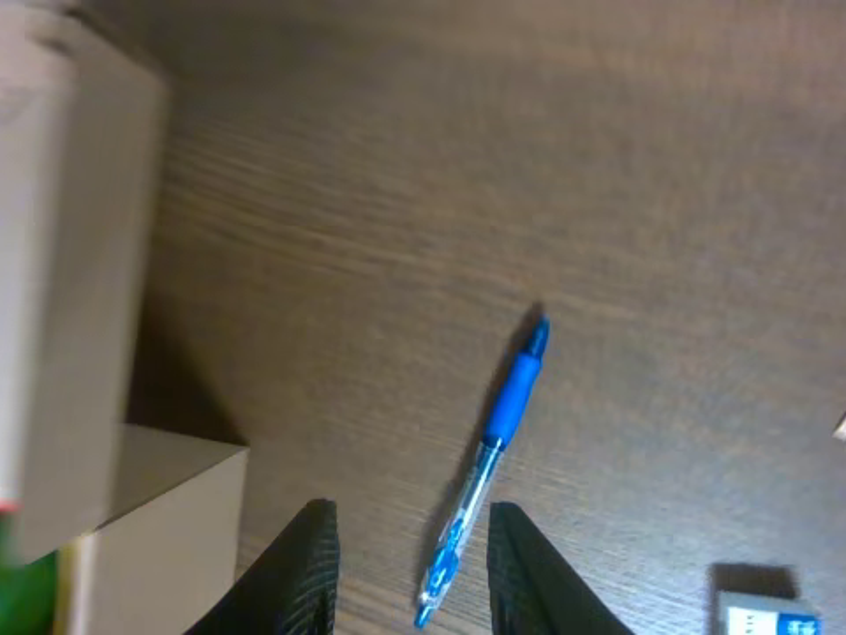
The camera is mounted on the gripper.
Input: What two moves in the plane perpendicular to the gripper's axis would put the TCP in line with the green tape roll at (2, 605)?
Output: Move the gripper 178 mm to the left and 144 mm down.
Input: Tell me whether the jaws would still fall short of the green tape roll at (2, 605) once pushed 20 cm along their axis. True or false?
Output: False
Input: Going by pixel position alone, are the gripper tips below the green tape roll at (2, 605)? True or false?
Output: False.
